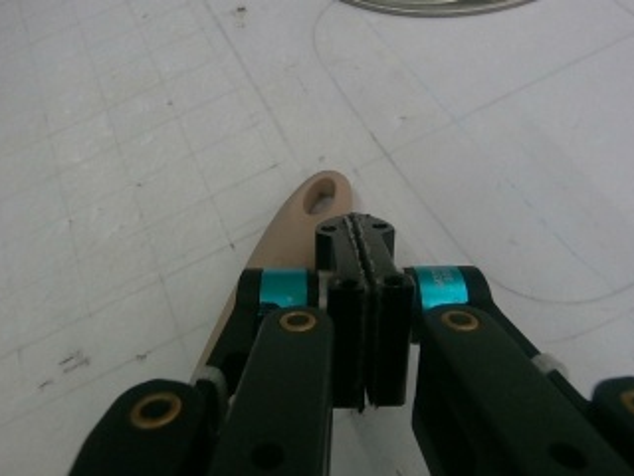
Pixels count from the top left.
Q1. Give me the depth of point (577, 254). Give it in inches. Digits only.
A1. 4.4

Q2. I'm wondering how far point (421, 34) is from point (577, 254). Give it in inches. Digits only.
A2. 3.7

Q3. Point (74, 385) is how far from the camera, in inches? Digits only.
A3. 4.6

Q4. Need the farther of point (421, 34) and point (470, 298) from the camera.
A4. point (421, 34)

Q5. nearer the camera? point (88, 328) or point (191, 106)
A5. point (88, 328)

